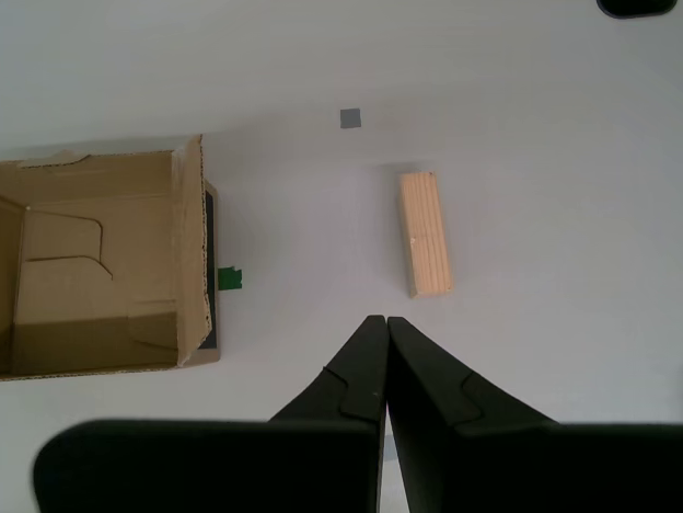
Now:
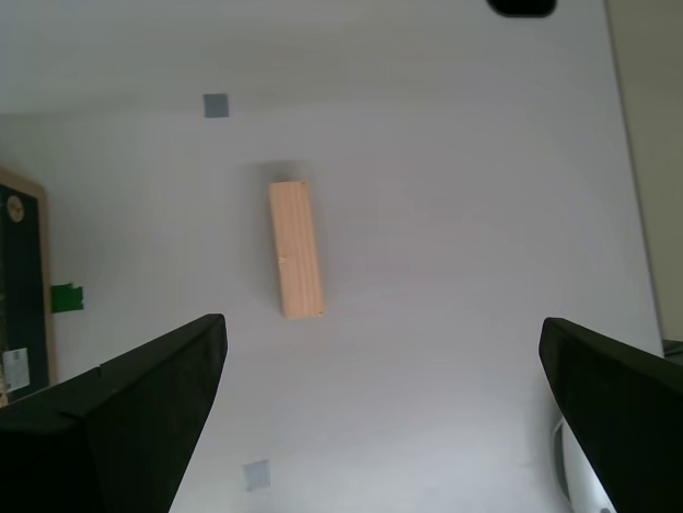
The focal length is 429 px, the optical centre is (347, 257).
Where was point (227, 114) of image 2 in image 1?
[359, 124]
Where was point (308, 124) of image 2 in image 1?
[429, 129]
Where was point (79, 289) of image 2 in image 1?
[239, 272]
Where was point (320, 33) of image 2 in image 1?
[438, 51]
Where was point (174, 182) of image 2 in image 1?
[316, 182]
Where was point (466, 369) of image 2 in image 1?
[597, 359]
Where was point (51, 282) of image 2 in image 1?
[218, 265]
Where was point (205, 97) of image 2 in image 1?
[340, 111]
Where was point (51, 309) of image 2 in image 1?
[218, 287]
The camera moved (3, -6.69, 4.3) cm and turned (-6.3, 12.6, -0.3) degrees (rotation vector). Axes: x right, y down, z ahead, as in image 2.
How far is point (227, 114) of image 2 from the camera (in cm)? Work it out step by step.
Match in image 1: (359, 124)
Lens distortion: small
With the camera's turn undone = (359, 124) rotated by (6.3, -12.6, 0.3) degrees = (263, 67)
Disparity in y = 67 - 114 = -47 px
Pixels from centre = 67 - 257 = -190 px
Depth = (focal length * move down - pixels from centre * move ahead) / disparity = (429 * (-6.69) - (-190) * 4.3) / (-47) = (-2870.01 - (-817)) / (-47) = -2053.01 / (-47) = 43.7 cm
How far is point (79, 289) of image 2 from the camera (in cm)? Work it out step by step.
Match in image 1: (239, 272)
Lens distortion: small
With the camera's turn undone = (239, 272) rotated by (6.3, -12.6, 0.3) degrees = (130, 223)
Disparity in y = 223 - 289 = -66 px
Pixels from centre = 223 - 257 = -34 px
Depth = (focal length * move down - pixels from centre * move ahead) / disparity = (429 * (-6.69) - (-34) * 4.3) / (-66) = (-2870.01 - (-146.2)) / (-66) = -2723.81 / (-66) = 41.3 cm
